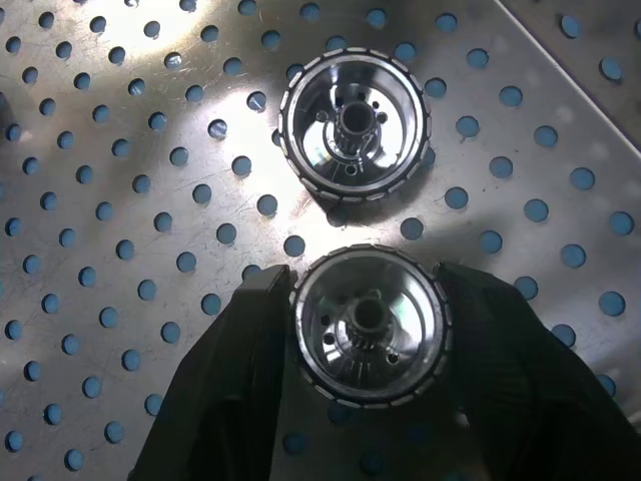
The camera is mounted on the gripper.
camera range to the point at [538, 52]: 10.8 cm
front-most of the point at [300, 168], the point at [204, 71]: the point at [300, 168]
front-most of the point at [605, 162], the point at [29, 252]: the point at [605, 162]
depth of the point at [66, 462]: 11.5 cm
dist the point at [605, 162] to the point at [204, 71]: 11.8 cm
